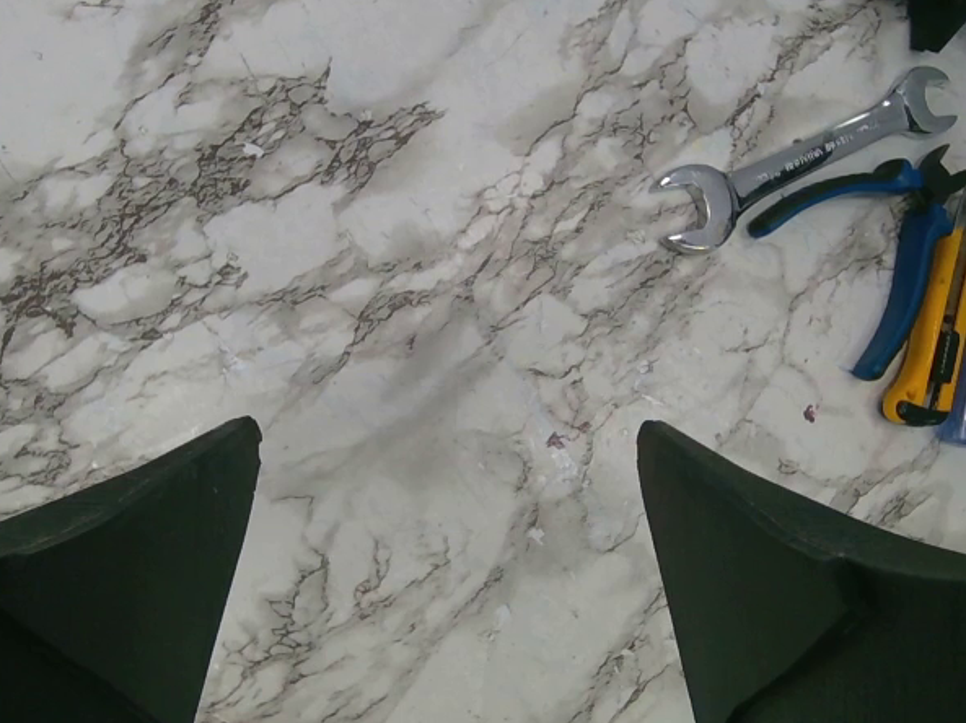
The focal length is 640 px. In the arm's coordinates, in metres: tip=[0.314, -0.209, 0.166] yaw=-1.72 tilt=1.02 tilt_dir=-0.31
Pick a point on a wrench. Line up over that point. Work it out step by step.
Wrench: at (722, 196)
Where the gripper would land: (379, 434)
Error right in the picture ~ 0.178 m
Error up in the picture ~ 0.127 m
Picture right, in the arm's axes = (cos(yaw), sin(yaw)) = (cos(-1.72), sin(-1.72)) = (-0.149, -0.989)
Picture up, in the arm's axes = (-sin(yaw), cos(yaw)) = (0.989, -0.149)
Move = error right * picture right + error up * picture up = 0.178 * (-0.149, -0.989) + 0.127 * (0.989, -0.149) = (0.099, -0.195) m
New position = tip + move = (0.314, -0.209) + (0.099, -0.195) = (0.413, -0.404) m
Length of the move = sqrt(0.099**2 + (-0.195)**2) = 0.219 m
Lined up before moving (within 0.02 m)? 0.219 >= 0.02, so no
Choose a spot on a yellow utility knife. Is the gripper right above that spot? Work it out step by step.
Yellow utility knife: at (917, 399)
Where the gripper would land: (379, 434)
Error right in the picture ~ 0.297 m
Error up in the picture ~ 0.019 m
Picture right, in the arm's axes = (cos(yaw), sin(yaw)) = (cos(-1.72), sin(-1.72)) = (-0.149, -0.989)
Picture up, in the arm's axes = (-sin(yaw), cos(yaw)) = (0.989, -0.149)
Move = error right * picture right + error up * picture up = 0.297 * (-0.149, -0.989) + 0.019 * (0.989, -0.149) = (-0.025, -0.297) m
New position = tip + move = (0.314, -0.209) + (-0.025, -0.297) = (0.289, -0.506) m
Length of the move = sqrt((-0.025)**2 + (-0.297)**2) = 0.298 m
Lined up (within 0.02 m)? 0.298 >= 0.02, so no
